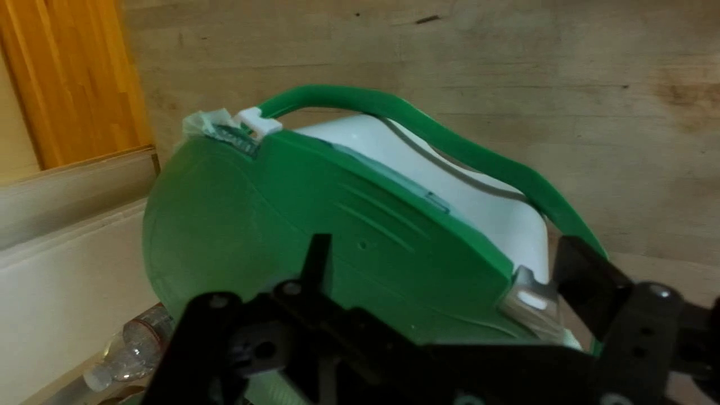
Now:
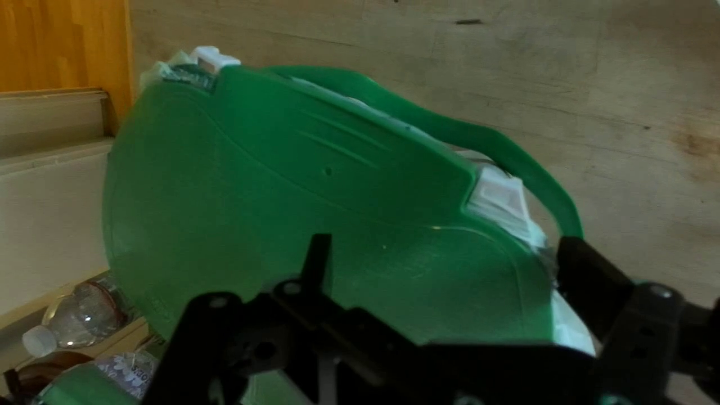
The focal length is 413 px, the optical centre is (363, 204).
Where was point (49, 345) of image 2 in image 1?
[105, 380]
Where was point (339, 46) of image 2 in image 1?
[316, 67]
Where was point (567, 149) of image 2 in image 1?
[549, 124]
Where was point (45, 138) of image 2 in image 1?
[109, 198]
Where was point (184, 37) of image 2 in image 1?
[184, 87]
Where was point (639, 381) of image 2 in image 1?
on the gripper
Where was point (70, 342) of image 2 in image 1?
[126, 375]
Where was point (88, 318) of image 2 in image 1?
[137, 352]
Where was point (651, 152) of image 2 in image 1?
[635, 110]
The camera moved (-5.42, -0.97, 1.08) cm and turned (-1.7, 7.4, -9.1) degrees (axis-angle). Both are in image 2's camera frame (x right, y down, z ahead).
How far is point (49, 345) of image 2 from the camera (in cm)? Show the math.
In image 1: (105, 380)
Lens distortion: small
With the camera's turn undone = (105, 380) rotated by (1.7, -7.4, 9.1) degrees = (1, 332)
Shift in x = 1 - 49 = -48 px
Pixels from centre = 1 - 363 = -362 px
Depth = (focal length · move right - pixels from centre · move ahead) / shift = (413 · (-5.42) - (-362) · 1.08) / (-48) = (-2238.46 - (-390.96)) / (-48) = -1847.5 / (-48) = 38.5 cm
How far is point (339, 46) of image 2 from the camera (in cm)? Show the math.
In image 1: (316, 67)
Lens distortion: small
With the camera's turn undone = (316, 67) rotated by (1.7, -7.4, 9.1) degrees = (285, 40)
Shift in x = 285 - 339 = -54 px
Pixels from centre = 285 - 363 = -78 px
Depth = (focal length · move right - pixels from centre · move ahead) / shift = (413 · (-5.42) - (-78) · 1.08) / (-54) = (-2238.46 - (-84.24)) / (-54) = -2154.22 / (-54) = 39.9 cm
